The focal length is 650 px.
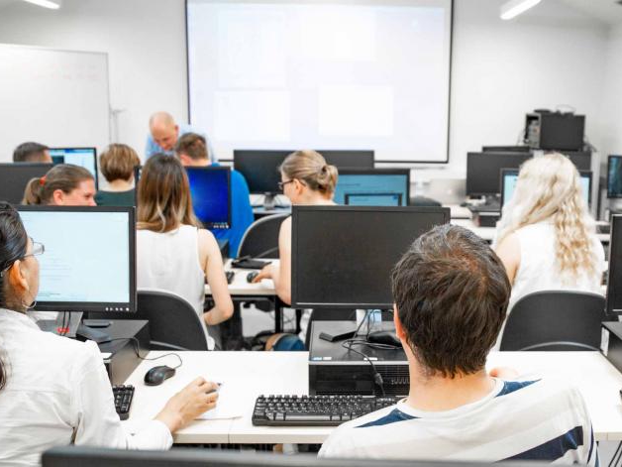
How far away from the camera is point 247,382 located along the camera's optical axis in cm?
188

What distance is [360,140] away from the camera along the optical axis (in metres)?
7.25

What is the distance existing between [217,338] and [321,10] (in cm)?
494

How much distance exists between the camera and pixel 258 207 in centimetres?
550

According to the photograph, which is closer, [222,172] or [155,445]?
[155,445]

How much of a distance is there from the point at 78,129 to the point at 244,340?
4.00m

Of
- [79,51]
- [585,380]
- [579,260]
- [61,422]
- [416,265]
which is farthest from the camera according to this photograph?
[79,51]

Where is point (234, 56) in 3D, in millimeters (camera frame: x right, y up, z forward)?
(-801, 1892, 7087)

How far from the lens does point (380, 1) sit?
22.5ft

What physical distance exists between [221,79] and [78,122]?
151 cm

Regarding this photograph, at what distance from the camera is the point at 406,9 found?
6875 mm

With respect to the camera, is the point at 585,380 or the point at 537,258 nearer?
the point at 585,380

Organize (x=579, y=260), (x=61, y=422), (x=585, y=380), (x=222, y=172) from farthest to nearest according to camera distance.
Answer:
(x=222, y=172) > (x=579, y=260) > (x=585, y=380) > (x=61, y=422)

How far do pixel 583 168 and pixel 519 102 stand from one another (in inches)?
71.8

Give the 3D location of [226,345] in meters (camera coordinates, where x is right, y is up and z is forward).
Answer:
(-0.39, -0.53, 3.17)

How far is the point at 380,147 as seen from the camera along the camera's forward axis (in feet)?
23.8

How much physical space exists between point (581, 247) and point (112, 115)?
5955mm

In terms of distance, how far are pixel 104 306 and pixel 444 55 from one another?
18.9 feet

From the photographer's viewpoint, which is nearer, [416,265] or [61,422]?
[416,265]

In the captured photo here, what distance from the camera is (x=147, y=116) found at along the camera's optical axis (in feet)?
24.0

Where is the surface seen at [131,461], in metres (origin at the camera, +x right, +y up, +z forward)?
(-0.14, -0.17, 0.52)

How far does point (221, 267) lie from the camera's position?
8.50ft

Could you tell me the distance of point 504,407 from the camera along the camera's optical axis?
936 millimetres
